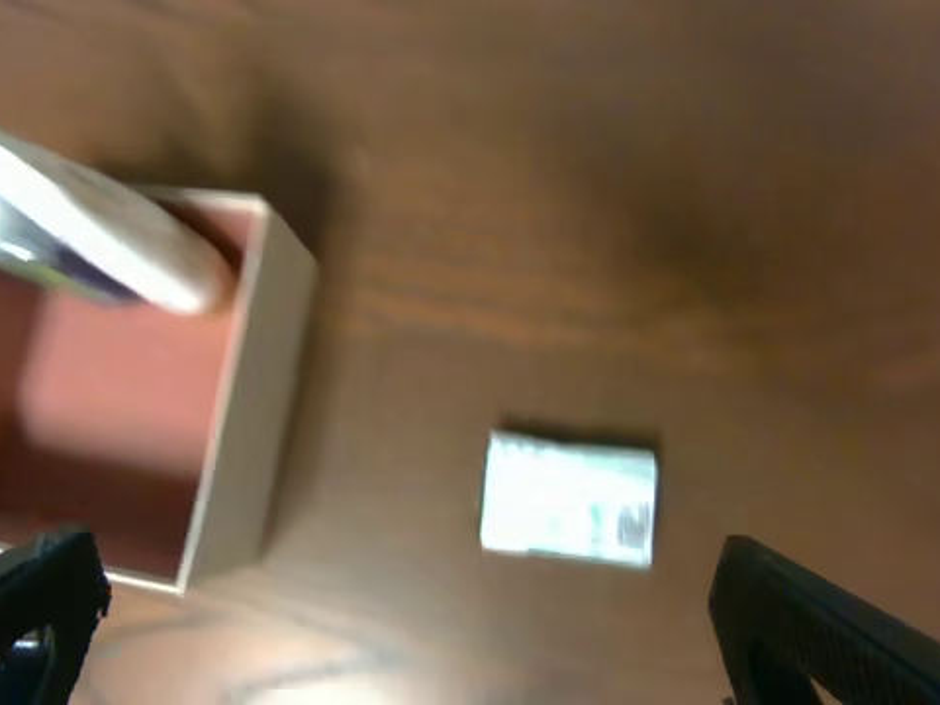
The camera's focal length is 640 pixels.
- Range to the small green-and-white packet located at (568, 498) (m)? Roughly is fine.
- 0.33m
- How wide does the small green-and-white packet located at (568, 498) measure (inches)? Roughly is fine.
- 2in
